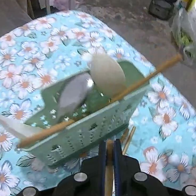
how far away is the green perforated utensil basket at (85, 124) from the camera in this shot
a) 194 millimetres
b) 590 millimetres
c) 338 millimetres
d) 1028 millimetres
a
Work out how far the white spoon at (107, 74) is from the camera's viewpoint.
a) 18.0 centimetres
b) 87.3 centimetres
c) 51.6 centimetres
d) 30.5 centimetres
a
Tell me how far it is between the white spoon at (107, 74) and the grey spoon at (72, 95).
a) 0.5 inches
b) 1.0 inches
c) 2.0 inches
c
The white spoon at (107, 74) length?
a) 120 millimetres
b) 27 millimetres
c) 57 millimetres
c
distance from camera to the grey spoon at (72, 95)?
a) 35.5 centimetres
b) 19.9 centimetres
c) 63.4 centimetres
b
